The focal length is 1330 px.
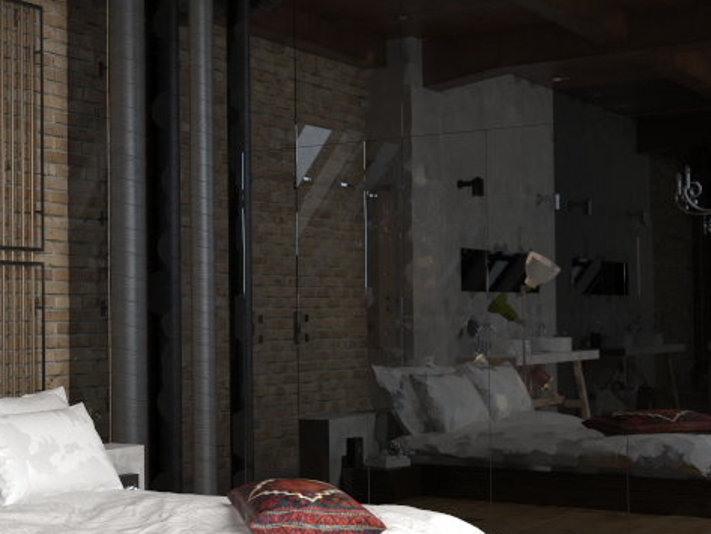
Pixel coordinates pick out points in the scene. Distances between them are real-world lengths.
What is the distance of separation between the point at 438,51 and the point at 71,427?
2.65m

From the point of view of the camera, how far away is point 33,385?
600cm

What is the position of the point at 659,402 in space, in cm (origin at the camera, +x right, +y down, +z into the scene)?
(134, 60, 610)

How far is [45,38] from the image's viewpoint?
20.1 ft

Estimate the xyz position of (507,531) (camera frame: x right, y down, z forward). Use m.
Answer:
(0.72, 1.26, 6.42)

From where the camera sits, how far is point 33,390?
19.7 ft

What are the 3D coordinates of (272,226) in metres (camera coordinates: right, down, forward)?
(-0.44, -0.22, 7.10)

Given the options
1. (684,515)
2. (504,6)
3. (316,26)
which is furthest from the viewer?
(316,26)

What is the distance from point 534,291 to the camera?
252 inches

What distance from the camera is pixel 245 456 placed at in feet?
23.5

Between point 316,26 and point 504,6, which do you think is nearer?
point 504,6

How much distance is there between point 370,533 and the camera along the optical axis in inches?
168

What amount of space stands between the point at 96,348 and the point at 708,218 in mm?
2879

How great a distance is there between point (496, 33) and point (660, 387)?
184 cm

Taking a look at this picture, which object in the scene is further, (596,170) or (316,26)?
(316,26)

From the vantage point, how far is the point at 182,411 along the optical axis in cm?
736

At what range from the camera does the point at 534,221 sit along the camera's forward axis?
6.40m

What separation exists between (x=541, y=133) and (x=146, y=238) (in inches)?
93.9

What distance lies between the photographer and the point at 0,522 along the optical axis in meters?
4.47

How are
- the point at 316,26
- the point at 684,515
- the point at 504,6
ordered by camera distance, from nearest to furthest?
the point at 684,515, the point at 504,6, the point at 316,26

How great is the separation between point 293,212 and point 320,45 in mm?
880

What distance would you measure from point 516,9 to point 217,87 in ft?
5.72
